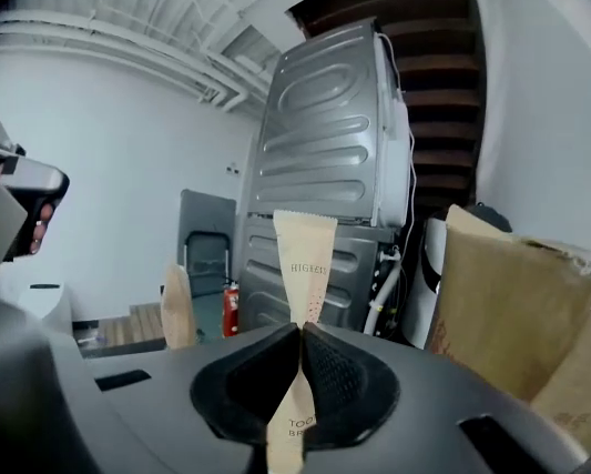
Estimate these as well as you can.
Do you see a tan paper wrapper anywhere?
Yes.

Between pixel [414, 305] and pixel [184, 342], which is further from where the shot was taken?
Pixel [414, 305].

